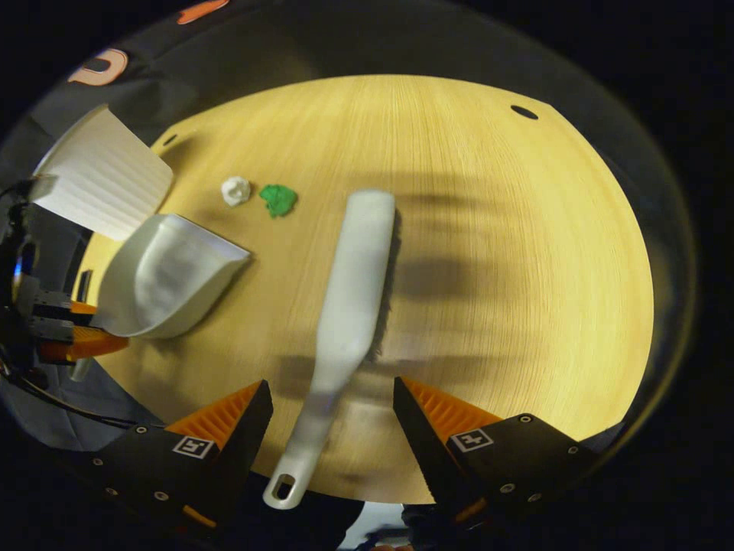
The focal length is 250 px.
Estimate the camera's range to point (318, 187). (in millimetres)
235 millimetres from the camera.
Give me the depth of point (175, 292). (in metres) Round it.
Looks like 0.20 metres.
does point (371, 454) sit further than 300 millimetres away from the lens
no
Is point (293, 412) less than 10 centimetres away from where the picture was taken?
no
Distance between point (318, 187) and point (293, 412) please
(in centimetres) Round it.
Estimated: 23 centimetres.
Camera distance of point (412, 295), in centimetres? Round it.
It's 19 centimetres away.
